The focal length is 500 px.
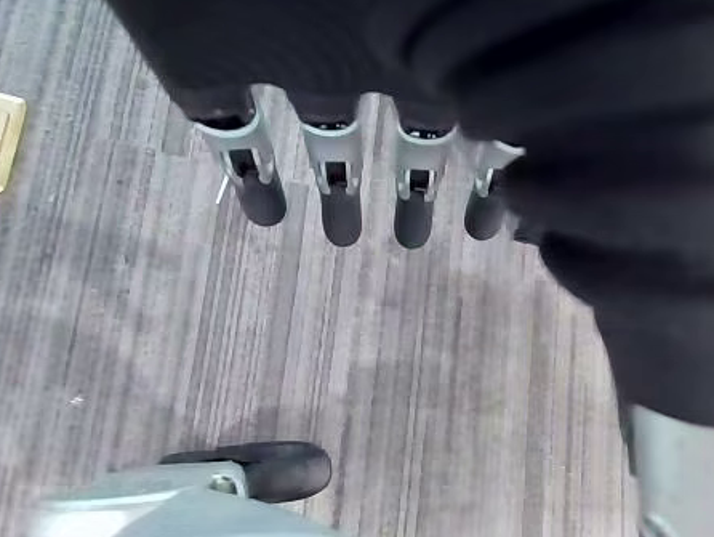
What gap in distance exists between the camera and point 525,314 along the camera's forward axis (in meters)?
0.611

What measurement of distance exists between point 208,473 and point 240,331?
25.0cm

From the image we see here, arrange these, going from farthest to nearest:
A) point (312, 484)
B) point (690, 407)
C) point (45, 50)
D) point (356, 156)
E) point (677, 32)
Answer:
point (45, 50) → point (312, 484) → point (356, 156) → point (690, 407) → point (677, 32)

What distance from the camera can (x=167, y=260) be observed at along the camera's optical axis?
1.944 feet

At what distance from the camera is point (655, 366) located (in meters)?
0.061

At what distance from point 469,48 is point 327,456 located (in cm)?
54.3

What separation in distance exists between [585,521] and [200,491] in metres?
0.529

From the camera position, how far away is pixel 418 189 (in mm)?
178

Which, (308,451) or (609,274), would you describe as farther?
(308,451)

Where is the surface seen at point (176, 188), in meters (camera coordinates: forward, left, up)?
(0.613, 0.204, 0.088)

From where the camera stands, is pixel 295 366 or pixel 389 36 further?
pixel 295 366

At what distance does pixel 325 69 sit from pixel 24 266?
613mm

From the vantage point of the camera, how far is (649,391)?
0.218 ft

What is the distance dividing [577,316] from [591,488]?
0.220 metres

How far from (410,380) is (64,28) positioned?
1.842 feet

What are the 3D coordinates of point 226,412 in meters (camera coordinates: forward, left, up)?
(0.554, 0.145, -0.162)

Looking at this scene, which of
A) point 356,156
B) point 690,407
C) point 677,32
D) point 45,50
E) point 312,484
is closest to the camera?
point 677,32

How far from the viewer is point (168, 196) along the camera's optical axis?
0.610 meters

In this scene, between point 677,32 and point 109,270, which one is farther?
point 109,270

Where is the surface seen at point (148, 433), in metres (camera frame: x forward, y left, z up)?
(0.543, 0.225, -0.180)

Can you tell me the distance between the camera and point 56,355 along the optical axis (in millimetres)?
555

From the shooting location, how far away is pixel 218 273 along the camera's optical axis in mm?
595

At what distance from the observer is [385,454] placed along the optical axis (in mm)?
548
